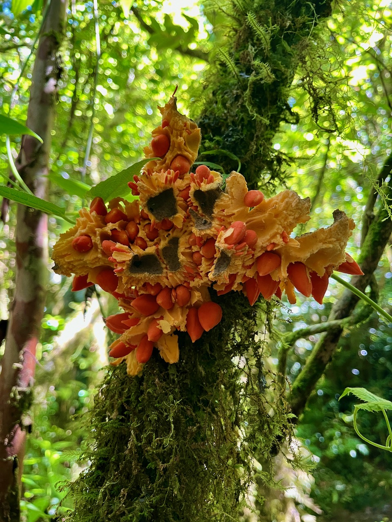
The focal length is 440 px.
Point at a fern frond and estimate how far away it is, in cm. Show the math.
Position in the image: (259, 31)
Edges: (248, 12), (270, 48)
Span in the image = sqrt((270 - 248)**2 + (48 - 12)**2) = 42 px
True span ~ 2.3 cm
Depth = focal length * true span / span in the image = 440 * 2.3 / 42 = 24.1 cm
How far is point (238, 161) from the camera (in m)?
0.244
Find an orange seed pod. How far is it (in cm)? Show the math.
Position in the image: (194, 324)
Edges: (191, 308), (196, 340)
Span in the image = sqrt((196 - 191)**2 + (340 - 308)**2) = 32 px
True span ~ 1.5 cm
Depth = focal length * true span / span in the image = 440 * 1.5 / 32 = 20.6 cm
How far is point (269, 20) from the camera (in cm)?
24.0
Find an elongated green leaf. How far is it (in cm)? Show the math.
Position in the image: (117, 182)
Edges: (91, 197), (158, 158)
Span in the image = sqrt((158 - 91)**2 + (197 - 158)**2) = 78 px
True span ~ 3.6 cm
Depth = focal length * true span / span in the image = 440 * 3.6 / 78 = 20.3 cm
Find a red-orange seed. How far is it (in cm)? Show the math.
Position in the image: (300, 277)
Edges: (292, 262), (309, 296)
Span in the image = sqrt((309 - 292)**2 + (296 - 262)**2) = 38 px
True span ~ 1.5 cm
Depth = focal length * true span / span in the image = 440 * 1.5 / 38 = 17.4 cm
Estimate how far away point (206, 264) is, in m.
0.188
